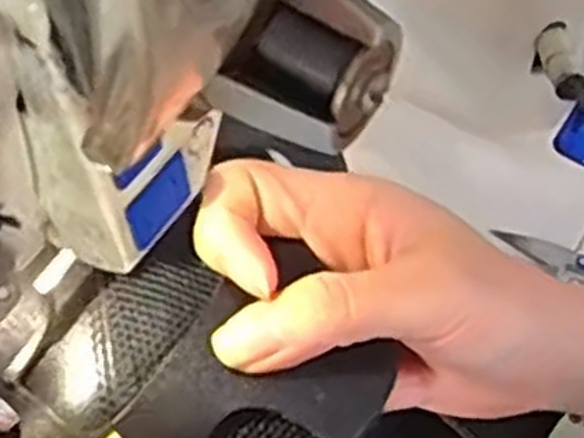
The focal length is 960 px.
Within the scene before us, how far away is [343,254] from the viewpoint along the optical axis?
265 millimetres

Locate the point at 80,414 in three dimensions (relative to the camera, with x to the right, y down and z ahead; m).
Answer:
(-0.049, 0.045, 0.228)

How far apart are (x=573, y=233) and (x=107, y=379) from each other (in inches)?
11.59

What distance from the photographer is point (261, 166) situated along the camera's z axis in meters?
0.261

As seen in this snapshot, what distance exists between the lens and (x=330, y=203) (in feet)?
0.863

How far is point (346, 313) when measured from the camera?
0.233 meters

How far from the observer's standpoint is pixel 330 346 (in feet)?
0.772

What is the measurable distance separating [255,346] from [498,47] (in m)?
0.246

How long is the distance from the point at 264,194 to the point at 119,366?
0.194 feet

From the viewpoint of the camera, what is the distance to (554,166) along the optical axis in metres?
0.488

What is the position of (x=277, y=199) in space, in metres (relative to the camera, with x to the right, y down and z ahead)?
(-0.004, -0.005, 0.260)

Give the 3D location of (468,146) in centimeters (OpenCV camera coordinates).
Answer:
(9.1, -3.7, 48.5)

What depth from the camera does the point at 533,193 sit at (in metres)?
0.474

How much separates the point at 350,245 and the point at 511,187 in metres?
0.231

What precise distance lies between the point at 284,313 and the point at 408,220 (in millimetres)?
49

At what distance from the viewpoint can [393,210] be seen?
26.2 centimetres

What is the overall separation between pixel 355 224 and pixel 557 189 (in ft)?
0.812

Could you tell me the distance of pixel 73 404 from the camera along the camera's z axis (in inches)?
9.02
